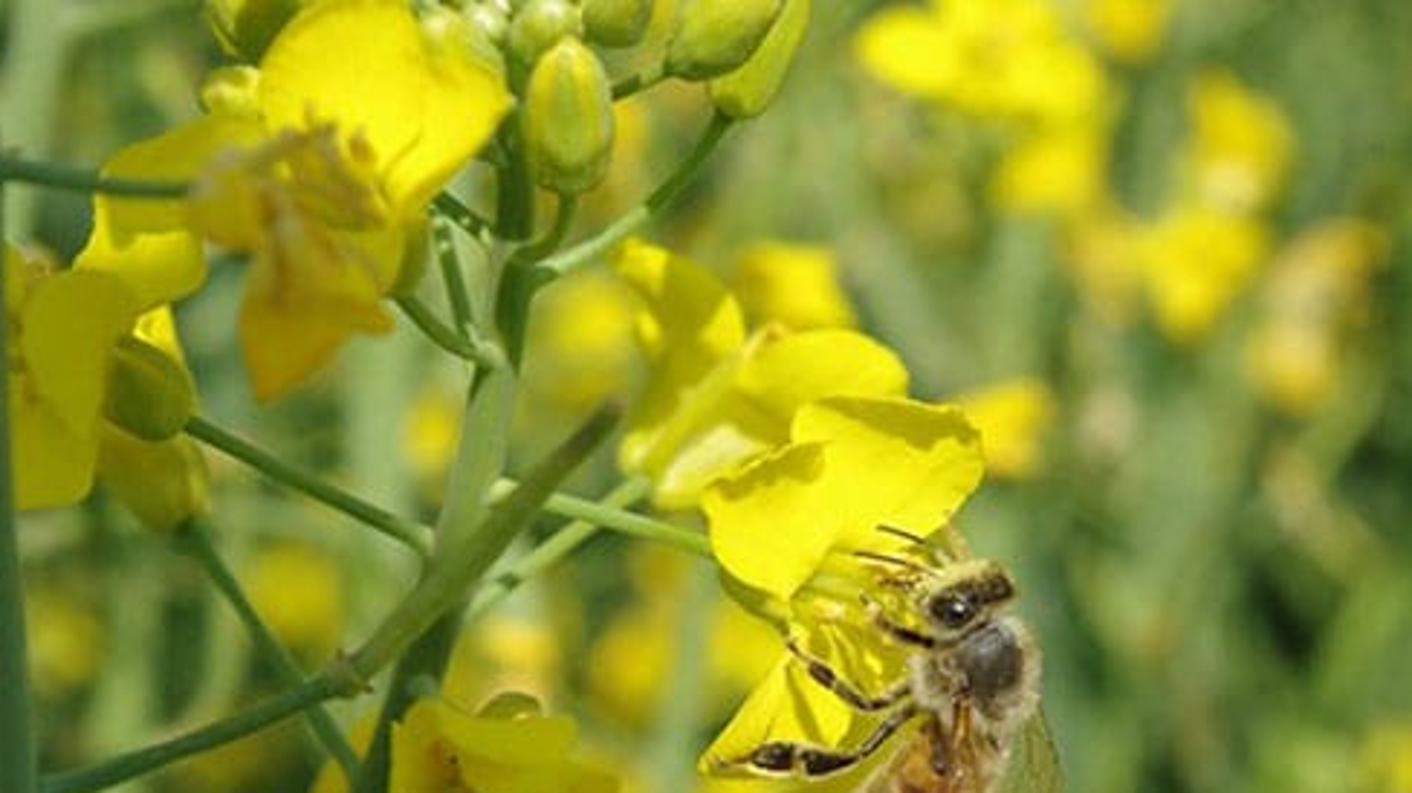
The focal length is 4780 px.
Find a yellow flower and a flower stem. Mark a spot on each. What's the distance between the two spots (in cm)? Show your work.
Yellow flower: at (727, 377), depth ≈ 18.7 cm
Flower stem: at (198, 739), depth ≈ 16.8 cm
Gap across the image ≈ 2.3 cm
Depth gap = 18.7 − 16.8 = 1.9 cm
Total distance = √(gap across the image² + depth gap²) = √(2.3² + 1.9²) = 3.0 cm
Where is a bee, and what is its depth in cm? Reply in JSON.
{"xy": [936, 724], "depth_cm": 21.2}
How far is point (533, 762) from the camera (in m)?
0.171
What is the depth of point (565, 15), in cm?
17.9
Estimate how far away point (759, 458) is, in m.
0.182
